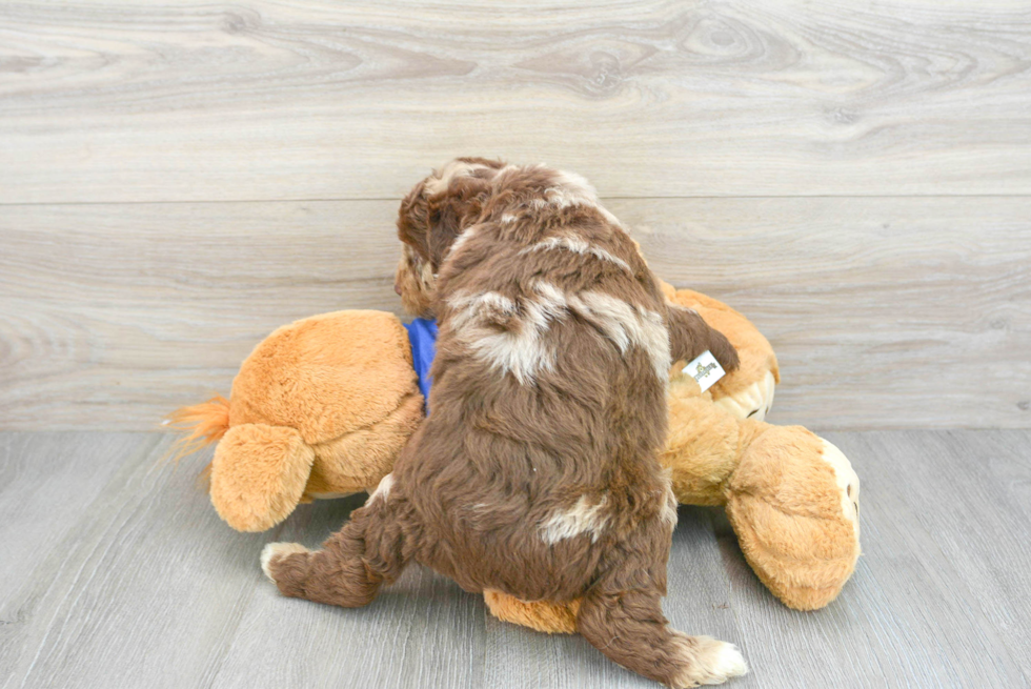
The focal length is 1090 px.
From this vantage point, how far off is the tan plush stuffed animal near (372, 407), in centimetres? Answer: 71.3 centimetres
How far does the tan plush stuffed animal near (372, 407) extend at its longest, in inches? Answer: 17.7 inches
